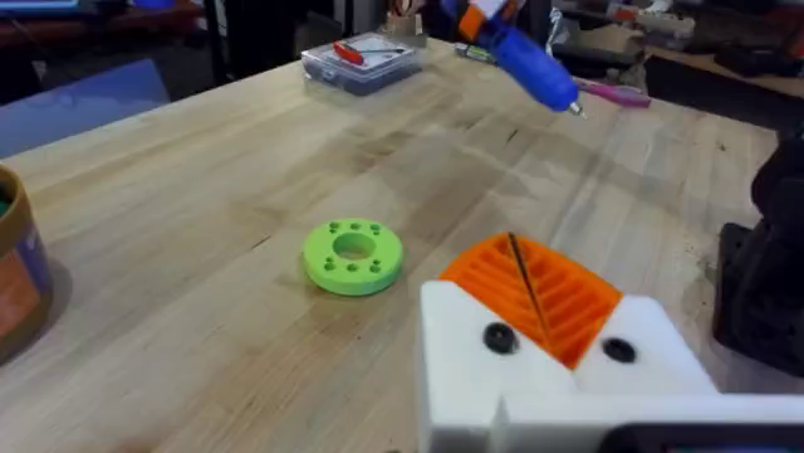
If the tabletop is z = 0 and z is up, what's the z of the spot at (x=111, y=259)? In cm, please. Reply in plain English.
Its height is 0.0 centimeters.
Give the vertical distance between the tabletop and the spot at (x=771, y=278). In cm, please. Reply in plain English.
It's 4.4 centimeters up.
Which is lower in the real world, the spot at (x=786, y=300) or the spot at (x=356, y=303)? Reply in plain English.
The spot at (x=356, y=303) is lower.
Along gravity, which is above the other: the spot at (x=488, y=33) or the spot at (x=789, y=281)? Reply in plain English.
It's the spot at (x=488, y=33).
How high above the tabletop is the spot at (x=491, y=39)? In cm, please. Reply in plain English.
It's 14.9 centimeters up.
